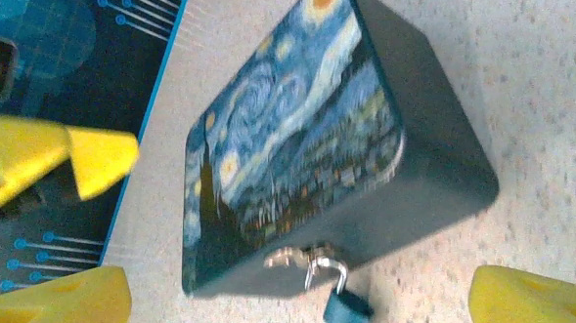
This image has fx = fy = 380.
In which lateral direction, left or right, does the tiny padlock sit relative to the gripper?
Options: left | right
right
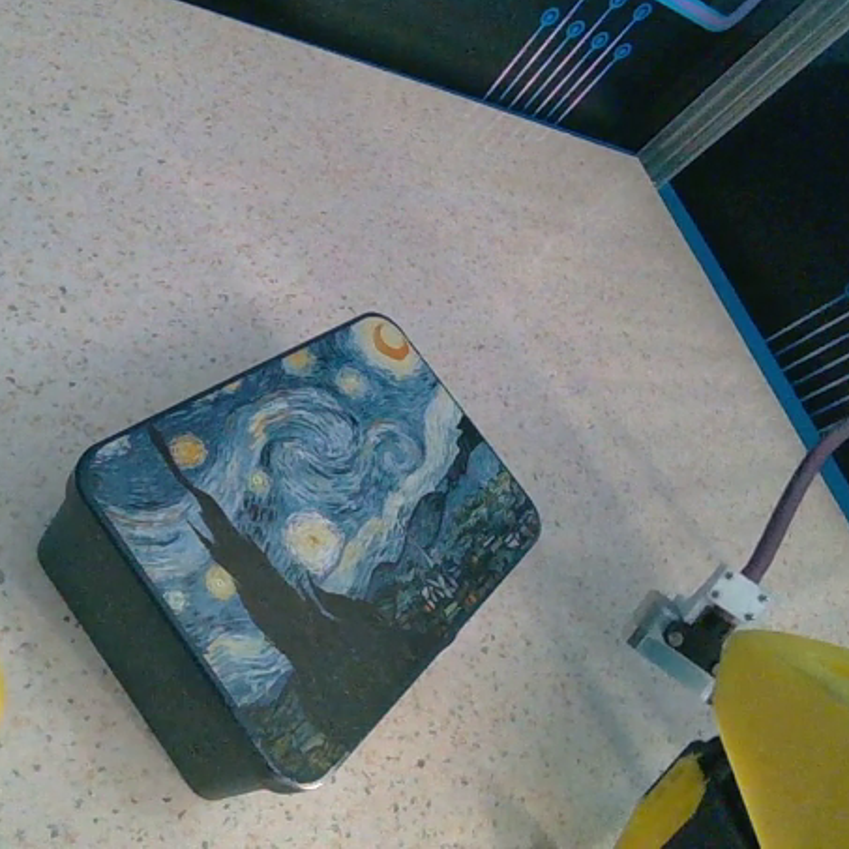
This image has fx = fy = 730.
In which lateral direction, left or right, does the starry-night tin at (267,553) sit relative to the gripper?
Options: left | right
left
